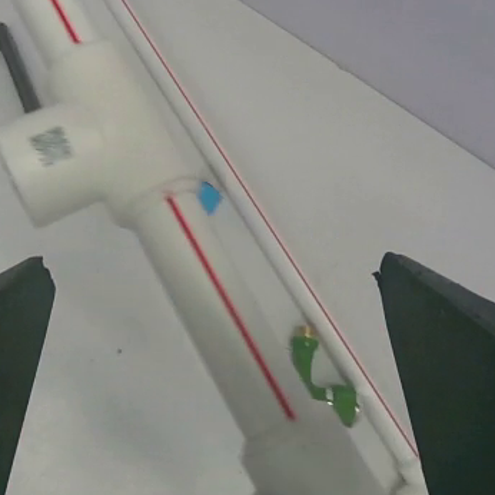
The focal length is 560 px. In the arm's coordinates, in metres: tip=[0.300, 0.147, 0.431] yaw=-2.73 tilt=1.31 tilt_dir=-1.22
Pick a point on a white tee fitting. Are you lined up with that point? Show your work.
White tee fitting: at (83, 150)
Where the gripper would land if lowered straight down: (197, 292)
Gap right in the image ≈ -0.038 m
Gap up in the image ≈ 0.042 m
Image right, in the arm's axes = (cos(yaw), sin(yaw)) = (cos(-2.73), sin(-2.73)) = (-0.916, -0.400)
Image up, in the arm's axes = (-sin(yaw), cos(yaw)) = (0.400, -0.916)
Move = gap right × image right + gap up × image up = -0.038 × (-0.916, -0.400) + 0.042 × (0.400, -0.916) = (0.052, -0.023) m
Target = tip + move = (0.300, 0.147) + (0.052, -0.023) = (0.352, 0.124) m
Distance to move = √(0.052² + (-0.023)²) = 0.057 m
Lined up (within 0.02 m)? 0.057 ≥ 0.02, so no
